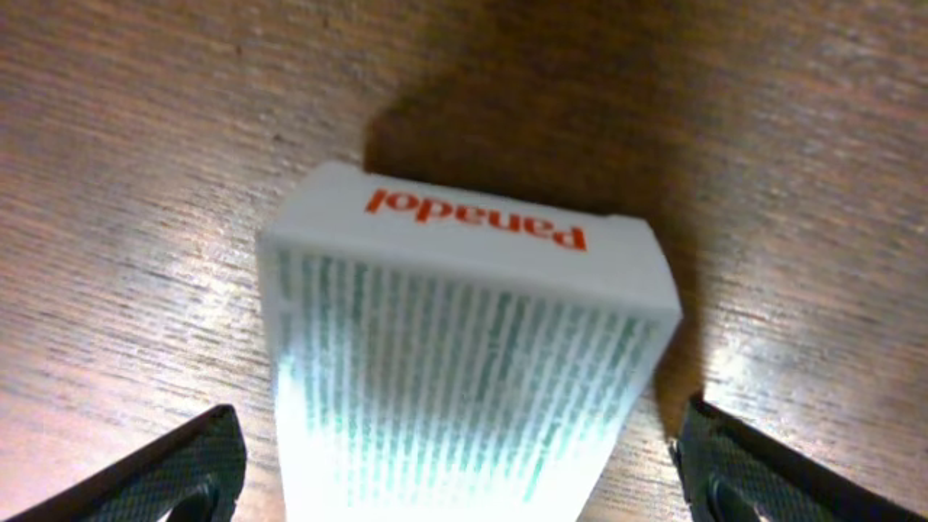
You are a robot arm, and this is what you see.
How far does the carton at 464,348 sit from the gripper fingertips? -> 1.5 in
